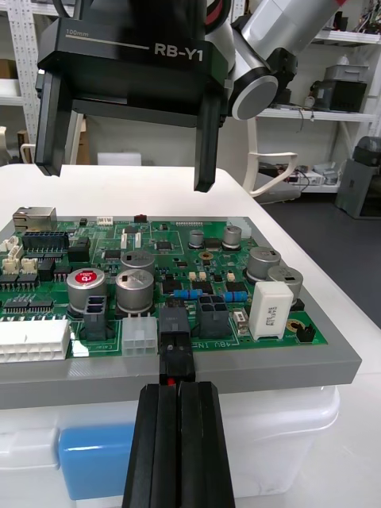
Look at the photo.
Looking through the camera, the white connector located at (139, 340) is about 12 centimeters away.
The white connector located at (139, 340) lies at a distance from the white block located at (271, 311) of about 6 centimeters.
